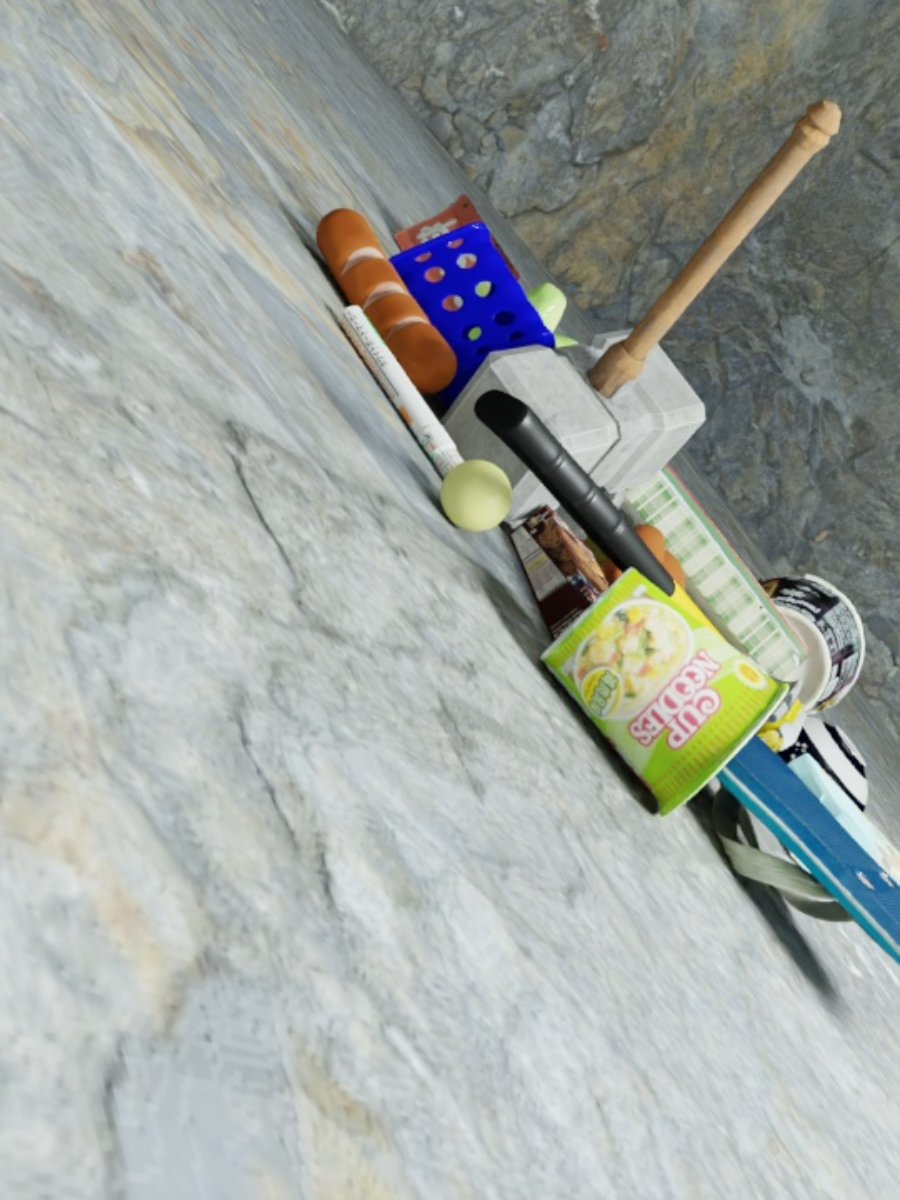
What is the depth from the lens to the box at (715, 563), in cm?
126.5
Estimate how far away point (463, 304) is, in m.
1.036
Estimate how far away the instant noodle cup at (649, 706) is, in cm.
82.2
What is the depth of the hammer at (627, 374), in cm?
94.5
